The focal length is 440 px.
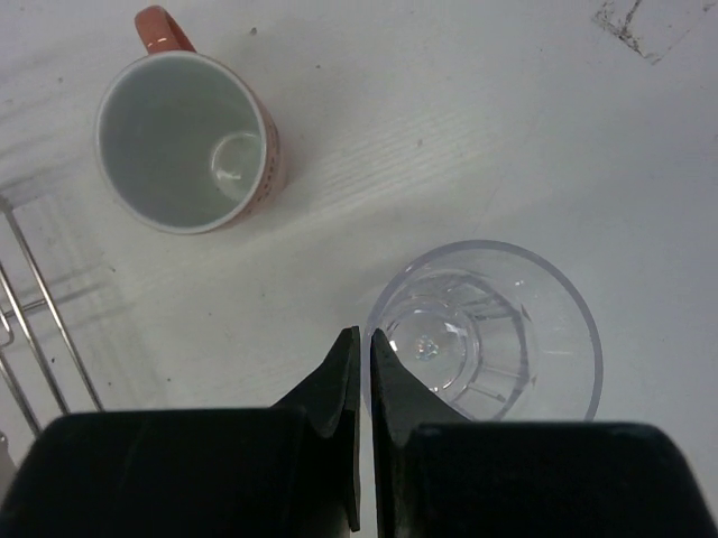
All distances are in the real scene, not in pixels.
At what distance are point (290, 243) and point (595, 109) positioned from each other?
0.187 meters

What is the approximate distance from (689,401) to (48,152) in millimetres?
409

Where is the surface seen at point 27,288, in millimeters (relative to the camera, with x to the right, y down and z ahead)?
(-206, 8, 263)

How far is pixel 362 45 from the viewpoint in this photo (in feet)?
0.789

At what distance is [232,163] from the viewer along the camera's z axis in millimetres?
251

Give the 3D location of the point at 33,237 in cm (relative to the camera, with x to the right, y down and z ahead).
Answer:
(-20.0, -2.3, 26.0)

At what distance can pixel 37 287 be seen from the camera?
263mm

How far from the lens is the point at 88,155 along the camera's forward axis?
0.828ft

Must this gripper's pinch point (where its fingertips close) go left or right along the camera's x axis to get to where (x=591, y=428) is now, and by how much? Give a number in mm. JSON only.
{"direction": "right", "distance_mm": 18}

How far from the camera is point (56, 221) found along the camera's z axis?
0.848 ft

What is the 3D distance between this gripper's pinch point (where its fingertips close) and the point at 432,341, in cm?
9.0

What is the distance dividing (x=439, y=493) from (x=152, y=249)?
26.6cm

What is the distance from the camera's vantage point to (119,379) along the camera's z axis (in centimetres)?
27.2

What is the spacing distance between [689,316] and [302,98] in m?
0.258

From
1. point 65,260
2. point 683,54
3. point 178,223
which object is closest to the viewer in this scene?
point 178,223

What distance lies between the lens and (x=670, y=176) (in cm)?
24.7

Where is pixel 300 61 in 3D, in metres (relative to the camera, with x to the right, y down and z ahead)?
(-0.038, -0.119, 0.243)

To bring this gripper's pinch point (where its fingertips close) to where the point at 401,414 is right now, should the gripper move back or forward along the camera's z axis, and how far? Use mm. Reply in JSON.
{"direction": "back", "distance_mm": 70}

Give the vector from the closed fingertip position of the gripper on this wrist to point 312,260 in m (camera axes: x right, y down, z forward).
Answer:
(-0.031, -0.027, 0.109)

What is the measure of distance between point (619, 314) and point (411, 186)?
145 millimetres

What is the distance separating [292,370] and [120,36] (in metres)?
0.213

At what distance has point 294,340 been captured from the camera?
0.872 feet

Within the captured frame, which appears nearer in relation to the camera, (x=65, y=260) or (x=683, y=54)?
(x=683, y=54)

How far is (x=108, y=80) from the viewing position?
24.6 centimetres

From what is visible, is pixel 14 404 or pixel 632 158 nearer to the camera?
pixel 632 158

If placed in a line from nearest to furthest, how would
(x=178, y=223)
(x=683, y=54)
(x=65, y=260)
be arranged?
(x=178, y=223) < (x=683, y=54) < (x=65, y=260)

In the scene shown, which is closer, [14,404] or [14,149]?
[14,149]
